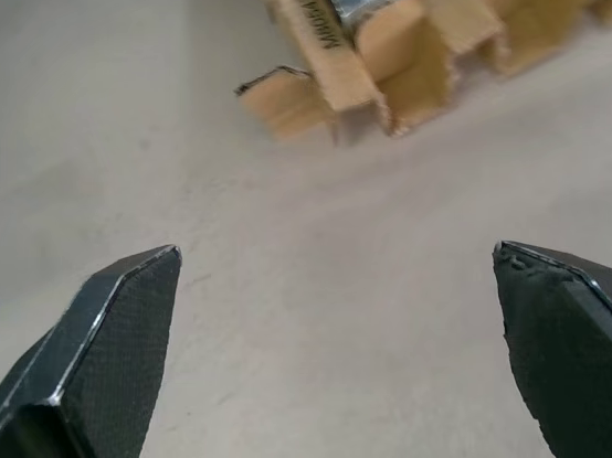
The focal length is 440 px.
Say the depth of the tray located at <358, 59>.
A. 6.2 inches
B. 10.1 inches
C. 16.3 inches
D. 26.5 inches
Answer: A
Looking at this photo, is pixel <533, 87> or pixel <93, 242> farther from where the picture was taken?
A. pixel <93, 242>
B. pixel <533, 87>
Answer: A
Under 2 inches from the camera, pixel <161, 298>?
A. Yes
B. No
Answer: B
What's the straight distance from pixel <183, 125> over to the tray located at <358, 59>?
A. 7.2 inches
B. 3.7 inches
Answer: B
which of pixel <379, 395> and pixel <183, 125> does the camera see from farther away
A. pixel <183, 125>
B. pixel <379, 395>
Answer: A
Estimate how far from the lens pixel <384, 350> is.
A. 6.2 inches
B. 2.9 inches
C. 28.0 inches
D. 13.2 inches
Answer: A
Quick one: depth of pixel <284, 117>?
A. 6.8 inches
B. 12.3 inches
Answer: A
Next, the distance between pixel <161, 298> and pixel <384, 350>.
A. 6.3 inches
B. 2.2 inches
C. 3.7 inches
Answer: C
